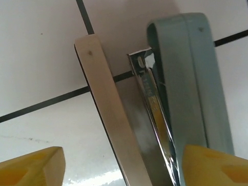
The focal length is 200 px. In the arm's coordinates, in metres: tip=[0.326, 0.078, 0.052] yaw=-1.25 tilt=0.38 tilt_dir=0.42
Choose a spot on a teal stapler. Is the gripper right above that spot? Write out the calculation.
Teal stapler: at (188, 75)
Spot straight below the gripper: (123, 155)
Error right in the picture ≈ 0.031 m
Error up in the picture ≈ 0.037 m
Picture right, in the arm's axes = (cos(yaw), sin(yaw)) = (cos(-1.25), sin(-1.25)) = (0.315, -0.949)
Picture up, in the arm's axes = (-sin(yaw), cos(yaw)) = (0.949, 0.315)
Move = error right × picture right + error up × picture up = 0.031 × (0.315, -0.949) + 0.037 × (0.949, 0.315) = (0.045, -0.018) m
New position = tip + move = (0.326, 0.078) + (0.045, -0.018) = (0.371, 0.060) m
Length of the move = √(0.045² + (-0.018)²) = 0.048 m
Lined up (within 0.02 m)? 0.048 ≥ 0.02, so no
